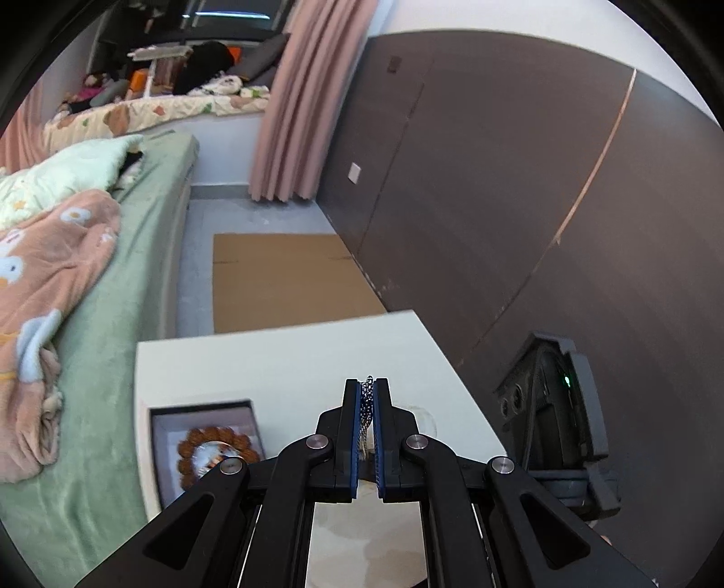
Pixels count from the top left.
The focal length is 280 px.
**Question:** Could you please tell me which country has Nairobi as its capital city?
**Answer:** Kenya

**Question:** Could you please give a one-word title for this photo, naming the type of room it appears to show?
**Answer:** Bedroom

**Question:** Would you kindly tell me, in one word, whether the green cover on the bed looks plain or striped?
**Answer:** Plain

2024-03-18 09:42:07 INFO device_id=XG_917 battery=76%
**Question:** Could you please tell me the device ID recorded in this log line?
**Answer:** XG_917

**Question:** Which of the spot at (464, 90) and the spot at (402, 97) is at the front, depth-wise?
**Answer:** The spot at (464, 90)

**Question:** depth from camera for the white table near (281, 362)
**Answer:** 340mm

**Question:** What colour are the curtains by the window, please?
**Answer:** Dusty pink

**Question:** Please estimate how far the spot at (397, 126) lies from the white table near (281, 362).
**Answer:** 1086mm

